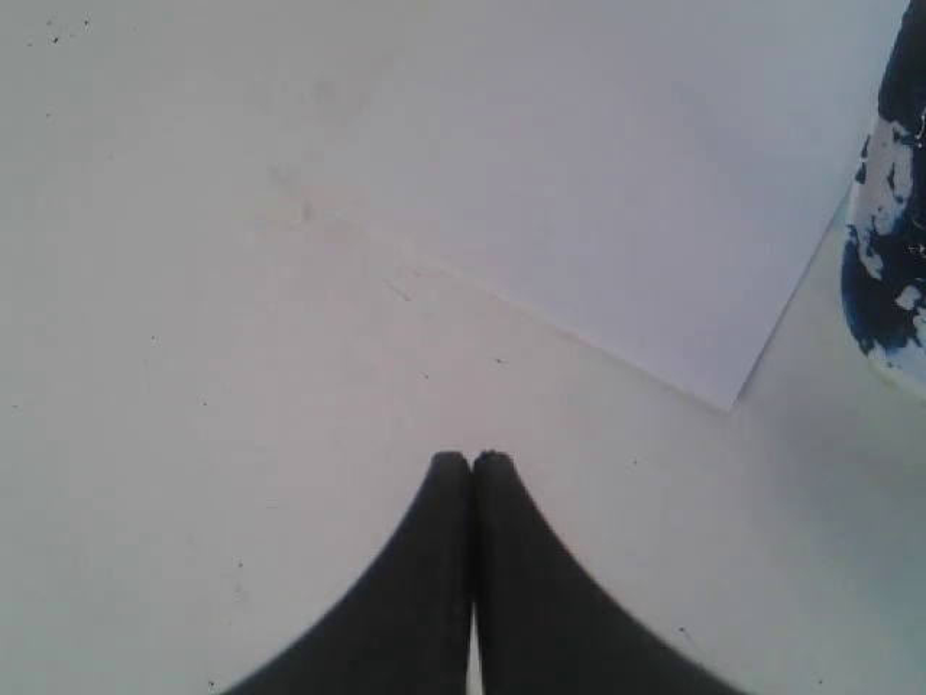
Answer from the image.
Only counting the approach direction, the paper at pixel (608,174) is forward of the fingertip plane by 20.6 cm.
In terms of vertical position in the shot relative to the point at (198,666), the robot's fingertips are further up.
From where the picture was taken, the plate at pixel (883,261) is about 25.0 cm away.
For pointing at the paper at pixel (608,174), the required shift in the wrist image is up.
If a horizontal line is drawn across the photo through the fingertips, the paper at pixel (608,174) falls above it.
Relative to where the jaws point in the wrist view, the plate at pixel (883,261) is 0.2 cm up.
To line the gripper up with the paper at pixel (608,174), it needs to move 6.2 cm right.
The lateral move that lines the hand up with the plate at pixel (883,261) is 14.5 cm right.
